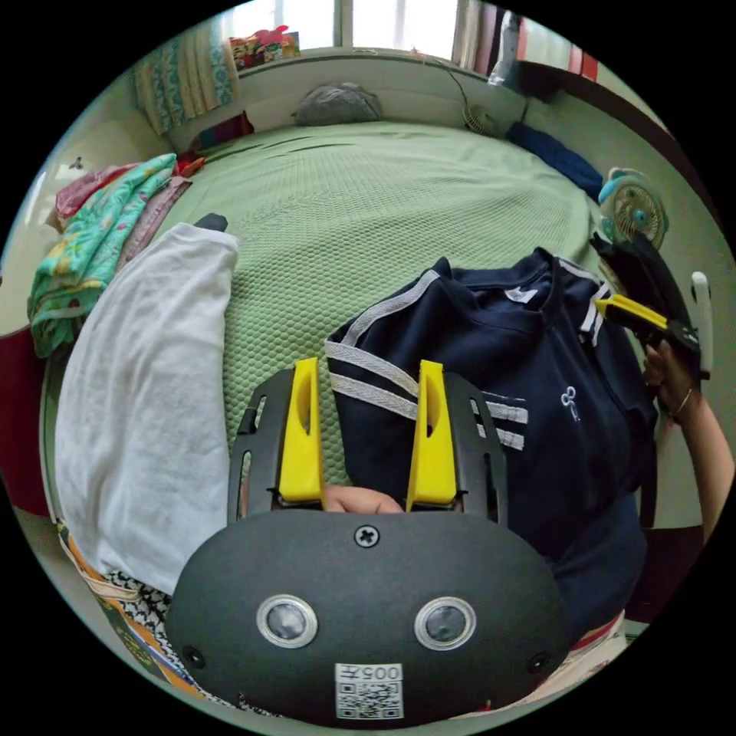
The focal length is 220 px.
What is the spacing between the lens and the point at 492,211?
0.28 m

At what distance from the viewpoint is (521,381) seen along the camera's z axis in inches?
7.40

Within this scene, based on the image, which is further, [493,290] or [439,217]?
[439,217]

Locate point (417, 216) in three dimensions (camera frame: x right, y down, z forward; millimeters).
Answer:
(64, -220, 254)

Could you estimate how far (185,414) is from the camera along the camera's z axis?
133mm

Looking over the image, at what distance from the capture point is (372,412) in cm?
14.7

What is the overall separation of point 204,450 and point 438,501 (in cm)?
17.4

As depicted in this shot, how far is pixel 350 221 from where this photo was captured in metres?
0.24

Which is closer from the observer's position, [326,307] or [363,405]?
[363,405]

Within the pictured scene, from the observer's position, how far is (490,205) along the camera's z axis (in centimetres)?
28.9

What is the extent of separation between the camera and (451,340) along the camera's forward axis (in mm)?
185

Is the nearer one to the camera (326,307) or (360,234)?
(326,307)

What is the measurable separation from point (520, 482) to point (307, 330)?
0.25 meters

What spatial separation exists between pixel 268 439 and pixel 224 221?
0.32m

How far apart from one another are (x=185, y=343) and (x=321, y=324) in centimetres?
12.4

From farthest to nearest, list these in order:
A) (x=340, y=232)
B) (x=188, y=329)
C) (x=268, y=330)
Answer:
1. (x=340, y=232)
2. (x=268, y=330)
3. (x=188, y=329)

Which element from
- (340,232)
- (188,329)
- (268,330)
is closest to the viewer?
(188,329)

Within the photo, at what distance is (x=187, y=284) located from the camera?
145mm

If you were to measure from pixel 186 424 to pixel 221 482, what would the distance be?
0.06 m

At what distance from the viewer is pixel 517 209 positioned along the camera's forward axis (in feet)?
0.97

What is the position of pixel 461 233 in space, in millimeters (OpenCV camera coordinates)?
(125, -195, 252)

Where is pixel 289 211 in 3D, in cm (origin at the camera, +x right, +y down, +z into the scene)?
(-12.4, -23.9, 25.5)

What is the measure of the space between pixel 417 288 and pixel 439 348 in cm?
5.8
